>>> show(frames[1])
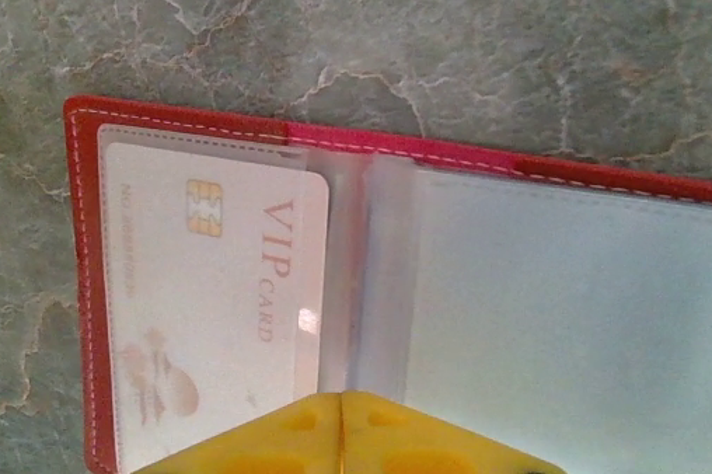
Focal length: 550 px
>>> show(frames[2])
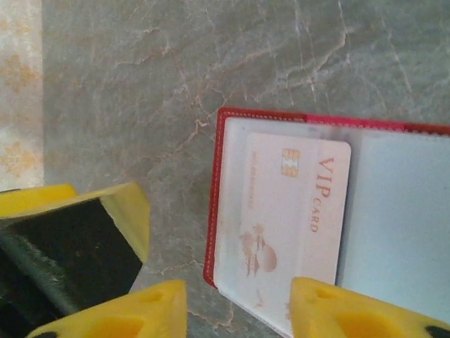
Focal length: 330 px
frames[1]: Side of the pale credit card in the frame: left.
